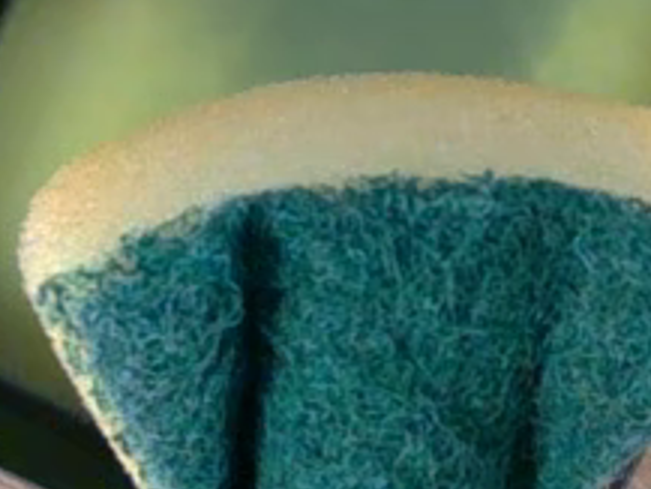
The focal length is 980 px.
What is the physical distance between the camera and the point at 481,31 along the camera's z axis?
242 mm

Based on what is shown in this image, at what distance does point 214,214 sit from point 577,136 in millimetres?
25

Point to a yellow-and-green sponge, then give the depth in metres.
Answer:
[388, 328], 0.066 metres

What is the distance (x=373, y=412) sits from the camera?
0.227ft

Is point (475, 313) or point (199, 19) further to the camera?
point (199, 19)

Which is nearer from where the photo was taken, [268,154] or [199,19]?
[268,154]

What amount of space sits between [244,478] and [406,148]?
0.029 m

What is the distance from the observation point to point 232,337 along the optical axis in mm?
68

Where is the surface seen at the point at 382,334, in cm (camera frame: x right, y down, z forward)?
(0.4, 0.6, 6.7)

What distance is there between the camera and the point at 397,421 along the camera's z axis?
69mm

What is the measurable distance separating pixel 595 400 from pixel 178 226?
3.2 cm

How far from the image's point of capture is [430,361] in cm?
6.7

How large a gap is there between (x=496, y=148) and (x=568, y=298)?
0.012 meters

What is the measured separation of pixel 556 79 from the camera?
241 millimetres

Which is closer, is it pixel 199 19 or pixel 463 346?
pixel 463 346

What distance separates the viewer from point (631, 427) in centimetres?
7.1

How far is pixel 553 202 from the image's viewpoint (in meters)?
0.063

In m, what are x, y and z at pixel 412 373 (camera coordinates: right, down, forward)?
(0.006, 0.009, 0.068)
